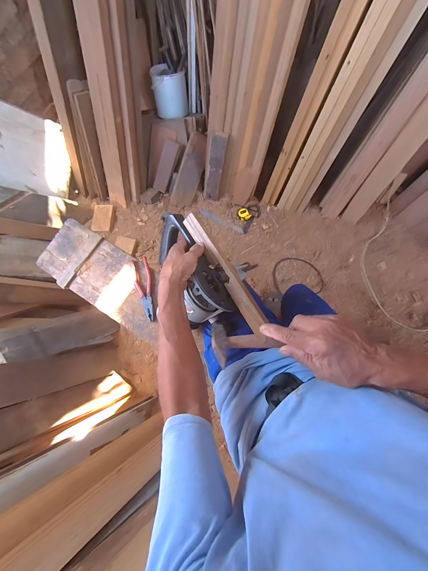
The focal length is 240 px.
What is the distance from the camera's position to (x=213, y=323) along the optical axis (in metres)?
0.566

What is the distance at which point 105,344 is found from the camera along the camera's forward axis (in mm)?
1127

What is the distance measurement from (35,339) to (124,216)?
79.6 centimetres

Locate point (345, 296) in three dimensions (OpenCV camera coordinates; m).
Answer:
(0.703, 0.058, 1.259)

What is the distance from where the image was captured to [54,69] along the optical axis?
0.983 meters

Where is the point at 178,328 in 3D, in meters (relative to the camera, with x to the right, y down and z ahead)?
(-0.064, 0.077, 0.425)

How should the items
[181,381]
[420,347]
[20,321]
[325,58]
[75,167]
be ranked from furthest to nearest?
1. [75,167]
2. [420,347]
3. [20,321]
4. [325,58]
5. [181,381]

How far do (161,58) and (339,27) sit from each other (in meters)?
0.852

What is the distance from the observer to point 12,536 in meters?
0.485

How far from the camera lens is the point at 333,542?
17.7 centimetres

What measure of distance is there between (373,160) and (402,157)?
0.103 m

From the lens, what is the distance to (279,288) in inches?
51.90

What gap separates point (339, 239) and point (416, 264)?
41.4cm

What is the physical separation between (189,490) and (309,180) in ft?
4.327

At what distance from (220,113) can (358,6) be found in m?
0.533

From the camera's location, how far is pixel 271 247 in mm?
1352

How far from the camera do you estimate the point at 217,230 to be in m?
1.378

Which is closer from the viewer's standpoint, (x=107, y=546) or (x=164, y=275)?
(x=164, y=275)

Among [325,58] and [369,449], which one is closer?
[369,449]

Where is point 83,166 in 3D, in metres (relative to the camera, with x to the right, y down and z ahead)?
(-0.714, -0.654, 1.296)

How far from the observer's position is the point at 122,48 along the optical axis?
0.916 m

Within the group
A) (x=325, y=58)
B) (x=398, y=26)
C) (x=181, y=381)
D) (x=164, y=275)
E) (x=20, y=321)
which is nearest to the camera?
(x=181, y=381)

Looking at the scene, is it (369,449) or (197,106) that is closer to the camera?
(369,449)
